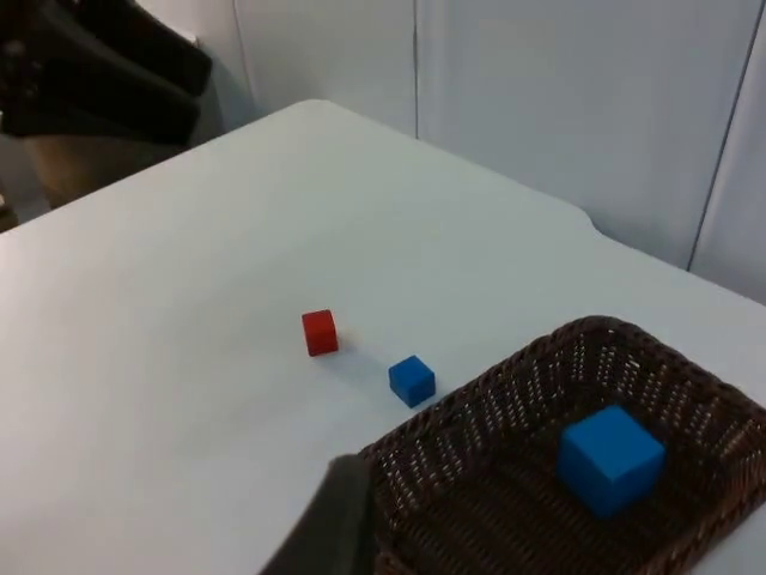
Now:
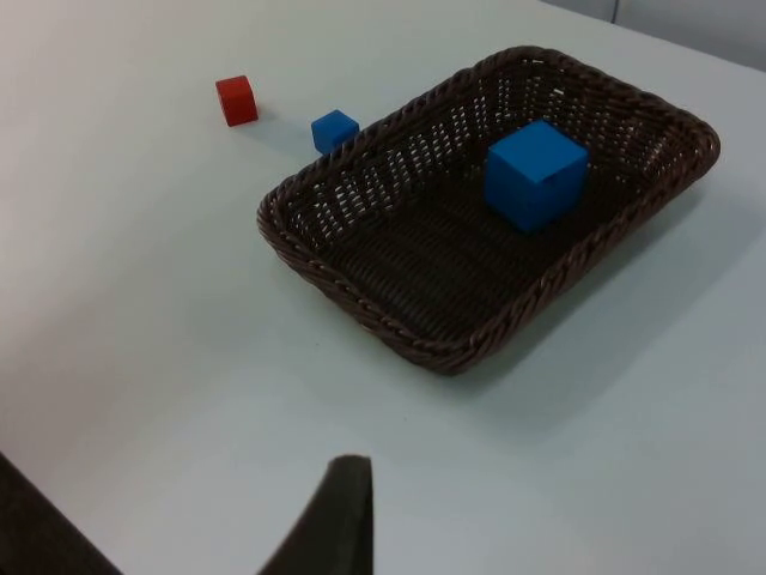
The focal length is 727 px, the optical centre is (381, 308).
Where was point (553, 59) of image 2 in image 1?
[630, 333]
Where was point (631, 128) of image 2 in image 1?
[708, 414]
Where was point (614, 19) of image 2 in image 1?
[690, 265]
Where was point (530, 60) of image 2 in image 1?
[607, 330]
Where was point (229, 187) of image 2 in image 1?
[304, 424]
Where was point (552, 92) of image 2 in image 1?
[627, 363]
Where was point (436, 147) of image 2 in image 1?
[509, 412]
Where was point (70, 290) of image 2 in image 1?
[143, 531]
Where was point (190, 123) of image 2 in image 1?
[274, 349]
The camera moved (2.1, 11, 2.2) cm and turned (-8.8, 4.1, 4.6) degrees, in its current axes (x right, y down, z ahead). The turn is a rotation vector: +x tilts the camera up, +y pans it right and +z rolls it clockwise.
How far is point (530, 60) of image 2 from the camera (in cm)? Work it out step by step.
In image 1: (607, 330)
Lens distortion: small
With the camera's turn undone = (607, 330) rotated by (8.8, -4.1, -4.6) degrees = (549, 203)
Shift in y = 203 - 60 = 143 px
Pixels from centre = 203 - 308 = -105 px
Depth = (focal length · move down - pixels from centre · move ahead) / shift = (727 · 11 - (-105) · 2.2) / 143 = (7997 - (-231)) / 143 = 8228 / 143 = 57.5 cm
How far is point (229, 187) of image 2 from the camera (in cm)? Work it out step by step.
In image 1: (304, 424)
Lens distortion: small
With the camera's turn undone = (304, 424) rotated by (8.8, -4.1, -4.6) degrees = (257, 320)
Shift in y = 320 - 187 = 133 px
Pixels from centre = 320 - 308 = 12 px
Depth = (focal length · move down - pixels from centre · move ahead) / shift = (727 · 11 - 12 · 2.2) / 133 = (7997 - 26.4) / 133 = 7970.6 / 133 = 59.9 cm
